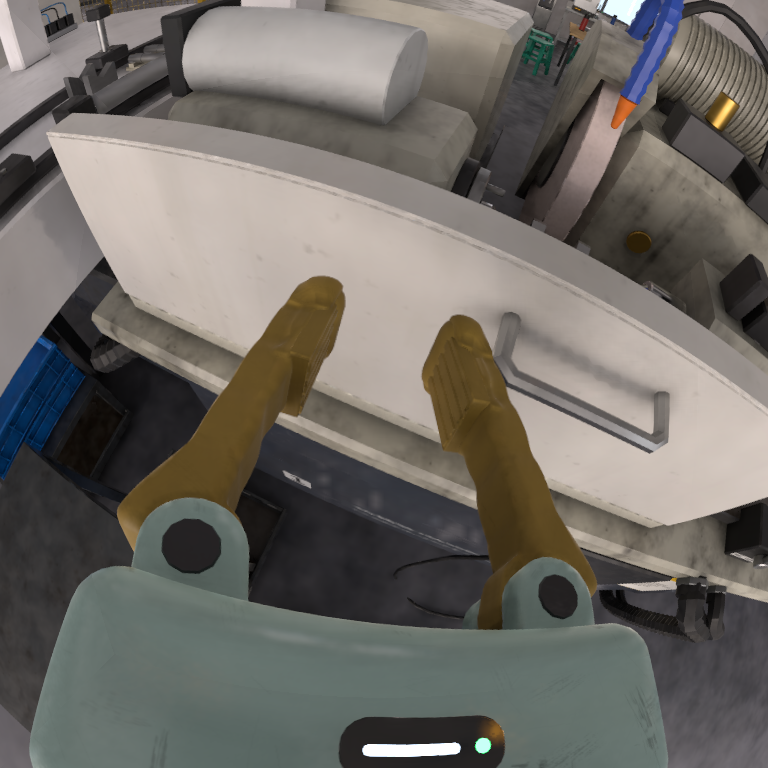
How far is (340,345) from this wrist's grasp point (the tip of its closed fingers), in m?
0.205

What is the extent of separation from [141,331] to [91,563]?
0.386 metres

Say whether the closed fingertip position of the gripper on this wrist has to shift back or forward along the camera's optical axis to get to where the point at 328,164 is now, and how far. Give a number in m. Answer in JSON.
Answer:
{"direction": "forward", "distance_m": 0.071}

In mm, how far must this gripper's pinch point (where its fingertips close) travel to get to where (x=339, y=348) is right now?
210

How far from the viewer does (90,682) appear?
2.4 centimetres

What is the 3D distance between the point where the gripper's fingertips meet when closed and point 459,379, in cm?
3.5

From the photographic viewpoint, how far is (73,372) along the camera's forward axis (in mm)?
960

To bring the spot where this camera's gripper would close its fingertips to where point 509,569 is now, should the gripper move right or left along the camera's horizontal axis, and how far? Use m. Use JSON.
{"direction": "right", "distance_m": 0.025}

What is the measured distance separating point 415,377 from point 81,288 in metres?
0.954

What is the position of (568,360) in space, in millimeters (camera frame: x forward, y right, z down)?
(238, 119, -15)

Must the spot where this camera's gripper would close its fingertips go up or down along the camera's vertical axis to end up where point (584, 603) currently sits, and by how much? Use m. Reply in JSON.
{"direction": "down", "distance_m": 0.059}

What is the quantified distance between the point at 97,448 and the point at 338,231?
143.5 cm

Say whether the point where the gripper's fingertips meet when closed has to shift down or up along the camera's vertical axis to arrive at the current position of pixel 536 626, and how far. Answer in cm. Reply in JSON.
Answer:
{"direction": "down", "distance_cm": 5.9}

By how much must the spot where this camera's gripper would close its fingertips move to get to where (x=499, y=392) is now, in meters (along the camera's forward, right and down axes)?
(-0.022, 0.033, 0.019)

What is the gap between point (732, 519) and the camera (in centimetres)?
41.8

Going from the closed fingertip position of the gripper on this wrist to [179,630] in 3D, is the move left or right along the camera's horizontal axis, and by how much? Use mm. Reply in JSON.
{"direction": "left", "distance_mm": 22}

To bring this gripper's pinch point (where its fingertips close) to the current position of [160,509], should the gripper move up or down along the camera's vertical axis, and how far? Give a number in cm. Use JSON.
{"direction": "down", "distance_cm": 3.7}

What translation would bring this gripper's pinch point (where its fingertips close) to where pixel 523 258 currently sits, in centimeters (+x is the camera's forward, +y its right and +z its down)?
(5.7, 7.2, -4.8)

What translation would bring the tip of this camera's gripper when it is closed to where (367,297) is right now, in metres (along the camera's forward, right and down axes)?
(0.132, -0.012, -0.042)

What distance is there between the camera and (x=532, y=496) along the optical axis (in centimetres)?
8.4
